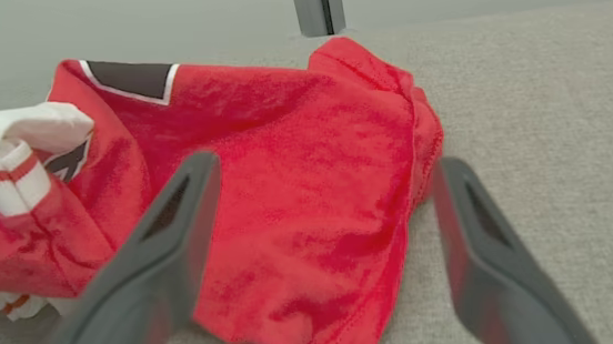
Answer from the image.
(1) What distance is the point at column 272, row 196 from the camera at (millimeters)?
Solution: Roughly 230 mm.
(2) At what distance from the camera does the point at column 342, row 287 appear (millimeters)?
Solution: It's roughly 201 mm from the lens.
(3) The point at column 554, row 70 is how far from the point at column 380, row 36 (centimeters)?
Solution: 14.5 cm or so.
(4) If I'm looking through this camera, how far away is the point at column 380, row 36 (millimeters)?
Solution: It's roughly 422 mm from the lens.
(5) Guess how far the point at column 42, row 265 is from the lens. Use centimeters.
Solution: Around 17.2 cm.
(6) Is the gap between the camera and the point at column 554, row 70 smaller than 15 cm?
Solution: No
